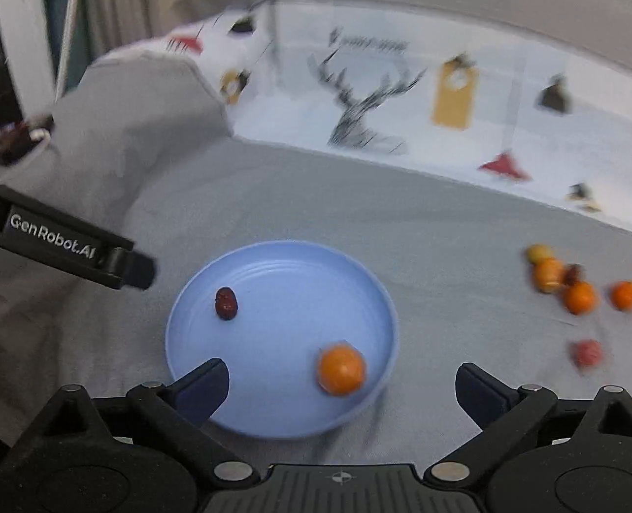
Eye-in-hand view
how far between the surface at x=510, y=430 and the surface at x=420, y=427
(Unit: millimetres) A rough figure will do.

219 millimetres

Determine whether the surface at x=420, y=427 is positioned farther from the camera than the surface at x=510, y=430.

Yes

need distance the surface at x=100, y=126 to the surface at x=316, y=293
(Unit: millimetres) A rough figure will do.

307 millimetres

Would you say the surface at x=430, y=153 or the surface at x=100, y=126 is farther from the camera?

The surface at x=430, y=153

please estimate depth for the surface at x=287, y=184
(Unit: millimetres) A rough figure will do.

487 millimetres

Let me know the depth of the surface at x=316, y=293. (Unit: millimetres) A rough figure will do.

351 millimetres

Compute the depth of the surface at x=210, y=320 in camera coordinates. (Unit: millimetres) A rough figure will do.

329 millimetres

